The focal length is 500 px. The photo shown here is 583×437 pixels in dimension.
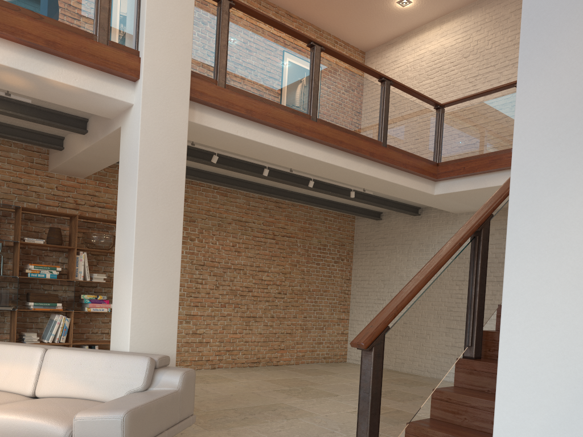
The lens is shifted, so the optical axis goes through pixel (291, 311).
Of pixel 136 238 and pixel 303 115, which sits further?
pixel 303 115

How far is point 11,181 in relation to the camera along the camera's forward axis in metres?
6.28

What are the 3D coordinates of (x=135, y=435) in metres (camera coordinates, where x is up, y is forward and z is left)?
(-0.76, 3.04, 0.96)

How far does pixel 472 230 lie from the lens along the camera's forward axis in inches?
126

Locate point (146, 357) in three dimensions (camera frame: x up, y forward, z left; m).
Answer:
(-0.35, 3.78, 1.10)

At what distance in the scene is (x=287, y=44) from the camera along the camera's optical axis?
17.4ft

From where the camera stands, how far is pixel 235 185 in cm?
754

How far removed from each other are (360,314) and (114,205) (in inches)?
204

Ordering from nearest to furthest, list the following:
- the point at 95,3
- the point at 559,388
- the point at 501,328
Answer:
1. the point at 559,388
2. the point at 501,328
3. the point at 95,3

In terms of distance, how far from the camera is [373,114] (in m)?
6.20

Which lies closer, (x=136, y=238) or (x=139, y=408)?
(x=139, y=408)

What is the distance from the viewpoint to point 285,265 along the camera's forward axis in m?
9.16

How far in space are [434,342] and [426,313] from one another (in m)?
0.20

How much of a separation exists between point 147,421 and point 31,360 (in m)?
1.36

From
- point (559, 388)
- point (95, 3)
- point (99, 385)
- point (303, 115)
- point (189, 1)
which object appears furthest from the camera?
point (303, 115)

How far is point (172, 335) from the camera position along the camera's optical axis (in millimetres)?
4501

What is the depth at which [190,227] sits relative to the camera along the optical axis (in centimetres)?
789

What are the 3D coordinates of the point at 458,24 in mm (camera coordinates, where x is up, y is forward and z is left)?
(4914, 8517, -2867)

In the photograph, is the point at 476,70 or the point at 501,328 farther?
the point at 476,70

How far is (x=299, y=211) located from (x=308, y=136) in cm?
382

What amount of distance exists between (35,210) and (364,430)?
210 inches

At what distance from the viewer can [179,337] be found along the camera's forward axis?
7.87 metres

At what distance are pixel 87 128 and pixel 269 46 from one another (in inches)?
83.1
